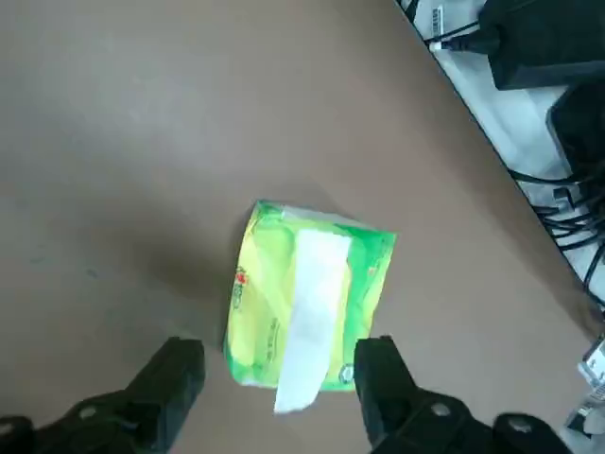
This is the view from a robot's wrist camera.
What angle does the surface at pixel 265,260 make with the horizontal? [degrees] Around 34 degrees.
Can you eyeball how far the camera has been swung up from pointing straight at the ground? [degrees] Around 21 degrees.
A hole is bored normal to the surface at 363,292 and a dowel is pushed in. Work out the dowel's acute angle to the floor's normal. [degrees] Around 17 degrees.
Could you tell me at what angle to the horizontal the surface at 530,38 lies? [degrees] Around 20 degrees.
